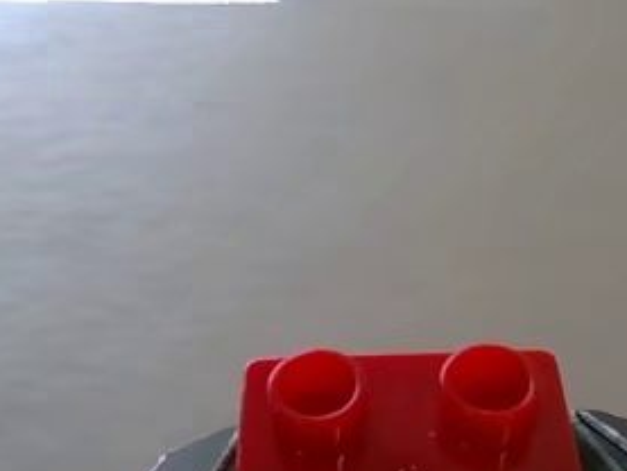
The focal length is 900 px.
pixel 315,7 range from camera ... 21.3 centimeters
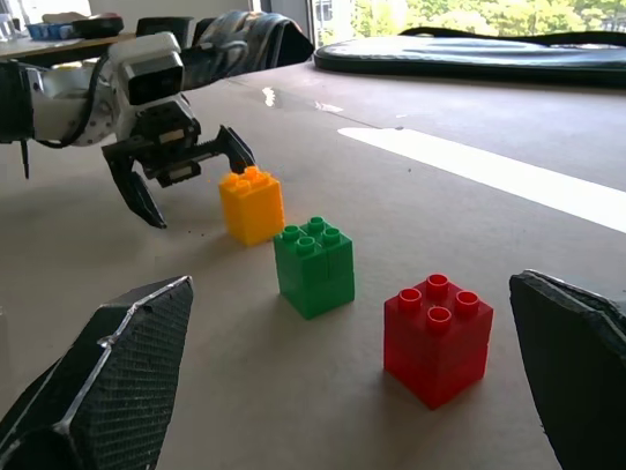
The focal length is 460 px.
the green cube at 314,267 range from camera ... 22.1 centimeters
